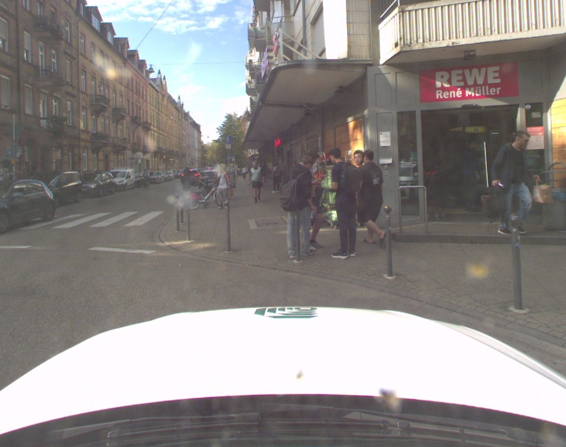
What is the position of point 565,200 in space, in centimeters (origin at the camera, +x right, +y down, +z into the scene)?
(488, -41, 665)

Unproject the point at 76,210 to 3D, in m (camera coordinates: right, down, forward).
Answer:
(-9.00, -0.59, 16.60)

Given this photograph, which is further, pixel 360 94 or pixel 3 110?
pixel 3 110

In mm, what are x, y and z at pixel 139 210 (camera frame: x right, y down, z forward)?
(-5943, -579, 15773)

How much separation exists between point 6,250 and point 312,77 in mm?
7471

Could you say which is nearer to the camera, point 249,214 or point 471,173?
point 471,173

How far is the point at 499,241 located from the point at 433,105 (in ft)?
9.49

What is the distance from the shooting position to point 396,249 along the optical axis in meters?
6.37

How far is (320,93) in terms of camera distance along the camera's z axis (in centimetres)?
1024

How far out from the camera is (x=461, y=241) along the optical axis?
677 cm

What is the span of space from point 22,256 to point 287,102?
8.08 meters

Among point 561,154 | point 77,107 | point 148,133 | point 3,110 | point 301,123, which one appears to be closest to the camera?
point 561,154

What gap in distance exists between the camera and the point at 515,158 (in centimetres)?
651

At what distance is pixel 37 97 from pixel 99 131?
39.9 feet

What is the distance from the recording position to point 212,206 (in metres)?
15.8

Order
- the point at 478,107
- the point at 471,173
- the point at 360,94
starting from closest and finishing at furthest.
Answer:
the point at 478,107 < the point at 360,94 < the point at 471,173

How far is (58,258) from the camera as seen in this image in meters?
7.17

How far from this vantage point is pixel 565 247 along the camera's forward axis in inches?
241

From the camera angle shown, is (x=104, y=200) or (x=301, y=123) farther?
(x=104, y=200)

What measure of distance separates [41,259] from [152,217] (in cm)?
633

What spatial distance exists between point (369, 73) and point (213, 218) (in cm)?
647

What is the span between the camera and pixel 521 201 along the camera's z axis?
6.45 meters

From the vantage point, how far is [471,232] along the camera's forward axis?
6865mm
